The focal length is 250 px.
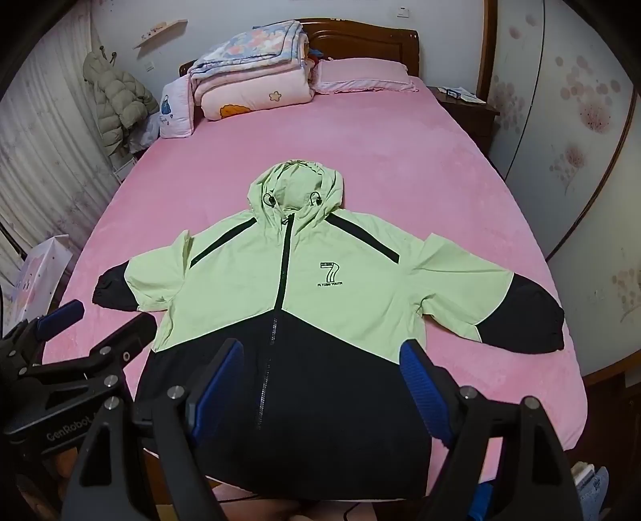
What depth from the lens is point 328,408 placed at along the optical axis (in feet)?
1.142

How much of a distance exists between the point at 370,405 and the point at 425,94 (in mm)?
1546

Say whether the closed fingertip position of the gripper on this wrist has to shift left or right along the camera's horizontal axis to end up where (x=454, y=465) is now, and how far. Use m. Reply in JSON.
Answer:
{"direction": "right", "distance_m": 0.037}

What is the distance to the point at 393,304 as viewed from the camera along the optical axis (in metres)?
0.433

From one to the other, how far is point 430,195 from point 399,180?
0.103 m

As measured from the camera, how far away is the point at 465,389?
0.075 metres

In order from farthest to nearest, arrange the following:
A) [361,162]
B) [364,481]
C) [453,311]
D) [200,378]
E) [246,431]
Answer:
[361,162]
[453,311]
[246,431]
[364,481]
[200,378]

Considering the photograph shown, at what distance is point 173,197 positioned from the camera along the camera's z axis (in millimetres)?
750

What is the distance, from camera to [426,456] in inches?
11.11

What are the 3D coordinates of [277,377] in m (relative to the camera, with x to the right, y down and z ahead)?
(-0.076, 0.172, 0.384)

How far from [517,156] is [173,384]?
2026mm

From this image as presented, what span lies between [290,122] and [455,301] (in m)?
0.993

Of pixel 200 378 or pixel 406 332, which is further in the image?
pixel 406 332

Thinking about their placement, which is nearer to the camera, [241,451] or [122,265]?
[241,451]

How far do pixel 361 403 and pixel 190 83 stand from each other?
1.566 m

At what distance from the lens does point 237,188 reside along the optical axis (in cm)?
71.1

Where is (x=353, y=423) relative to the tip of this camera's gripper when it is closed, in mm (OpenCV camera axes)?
(48, 193, 202)

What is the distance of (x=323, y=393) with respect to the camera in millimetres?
363

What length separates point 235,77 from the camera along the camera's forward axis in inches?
35.86

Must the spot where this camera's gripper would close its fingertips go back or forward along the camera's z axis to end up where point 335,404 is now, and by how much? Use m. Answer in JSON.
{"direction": "forward", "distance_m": 0.222}

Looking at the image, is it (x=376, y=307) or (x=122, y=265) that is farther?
(x=122, y=265)

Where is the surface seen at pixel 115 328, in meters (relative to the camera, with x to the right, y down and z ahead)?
(-0.566, 0.144, 0.482)

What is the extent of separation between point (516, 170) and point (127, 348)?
6.303 ft

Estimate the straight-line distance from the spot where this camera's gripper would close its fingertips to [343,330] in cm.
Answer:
30.7

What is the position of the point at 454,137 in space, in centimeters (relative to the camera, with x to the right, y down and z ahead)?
(54.1, -56.4, 77.7)

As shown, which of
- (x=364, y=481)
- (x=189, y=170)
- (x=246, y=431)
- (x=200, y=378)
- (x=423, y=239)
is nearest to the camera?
(x=200, y=378)

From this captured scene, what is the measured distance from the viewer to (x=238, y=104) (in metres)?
1.035
